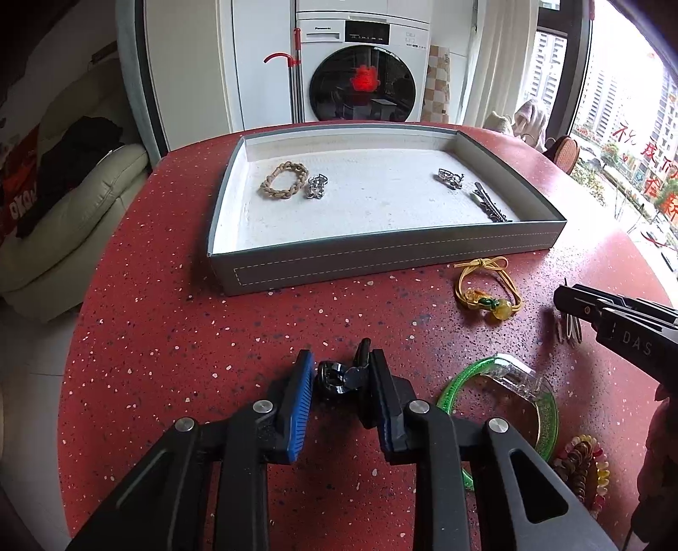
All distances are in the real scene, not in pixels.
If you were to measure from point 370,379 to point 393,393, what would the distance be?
23 millimetres

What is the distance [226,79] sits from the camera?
59.6cm

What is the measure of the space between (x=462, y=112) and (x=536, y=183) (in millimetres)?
1240

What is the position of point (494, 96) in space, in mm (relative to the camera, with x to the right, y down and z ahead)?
(685, -872, 776)

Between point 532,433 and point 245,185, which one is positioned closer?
point 532,433

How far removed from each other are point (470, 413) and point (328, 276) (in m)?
0.116

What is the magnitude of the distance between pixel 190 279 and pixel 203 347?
0.059m

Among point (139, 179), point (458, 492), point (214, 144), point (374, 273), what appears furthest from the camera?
point (139, 179)

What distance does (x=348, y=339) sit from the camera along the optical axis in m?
0.141

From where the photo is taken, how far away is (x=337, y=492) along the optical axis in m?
0.092

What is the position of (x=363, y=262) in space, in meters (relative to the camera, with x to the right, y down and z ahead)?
(0.013, -0.017, 0.157)

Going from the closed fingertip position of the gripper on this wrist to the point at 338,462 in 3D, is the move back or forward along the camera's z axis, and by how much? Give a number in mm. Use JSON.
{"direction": "back", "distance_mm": 29}

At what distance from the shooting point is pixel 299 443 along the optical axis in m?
0.073

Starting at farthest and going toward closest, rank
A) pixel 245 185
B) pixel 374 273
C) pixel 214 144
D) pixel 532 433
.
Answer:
pixel 214 144, pixel 245 185, pixel 374 273, pixel 532 433

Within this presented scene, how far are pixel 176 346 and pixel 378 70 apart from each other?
1.258 m

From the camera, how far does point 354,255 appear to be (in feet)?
0.493

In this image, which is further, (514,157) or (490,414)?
(514,157)

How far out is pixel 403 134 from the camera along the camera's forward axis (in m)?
0.289

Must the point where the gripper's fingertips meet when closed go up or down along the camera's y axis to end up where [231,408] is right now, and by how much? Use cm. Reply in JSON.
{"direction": "down", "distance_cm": 2.6}

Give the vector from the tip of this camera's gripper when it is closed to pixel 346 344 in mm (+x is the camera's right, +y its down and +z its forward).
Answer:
(3, -5, 9)

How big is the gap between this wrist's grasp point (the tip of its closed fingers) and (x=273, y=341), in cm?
4.0

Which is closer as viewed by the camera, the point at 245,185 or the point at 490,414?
the point at 490,414

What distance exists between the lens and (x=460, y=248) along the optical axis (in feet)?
0.540

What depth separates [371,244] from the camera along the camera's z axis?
0.145 m

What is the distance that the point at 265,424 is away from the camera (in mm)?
73

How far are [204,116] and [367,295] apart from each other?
0.924 metres

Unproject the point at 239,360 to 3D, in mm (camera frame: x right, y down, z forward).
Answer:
(-56, 39, 132)
